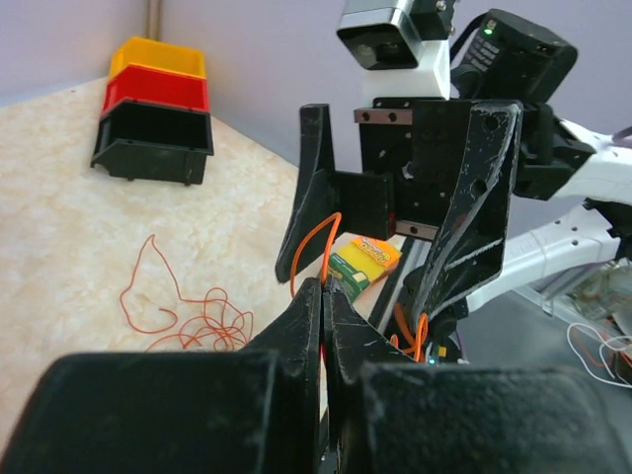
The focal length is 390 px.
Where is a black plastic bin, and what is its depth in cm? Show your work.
Location: (163, 150)
Edges: (97, 134), (212, 153)
Size in pixels = √((212 - 97)² + (153 - 134)²) = 117 px
Actual size ≈ 19.2 cm
Distance from the camera = focal length · actual size / size in pixels = 390 · 19.2 / 117 = 64.0 cm
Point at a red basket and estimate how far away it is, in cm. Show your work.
Location: (141, 84)
Edges: (107, 90), (207, 87)
Size in pixels = √((207 - 107)² + (90 - 87)²) = 100 px
Actual size ≈ 18.0 cm
Distance from the camera = focal length · actual size / size in pixels = 390 · 18.0 / 100 = 70.2 cm
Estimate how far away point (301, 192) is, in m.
0.261
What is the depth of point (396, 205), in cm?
28.0
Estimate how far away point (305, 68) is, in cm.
75.6
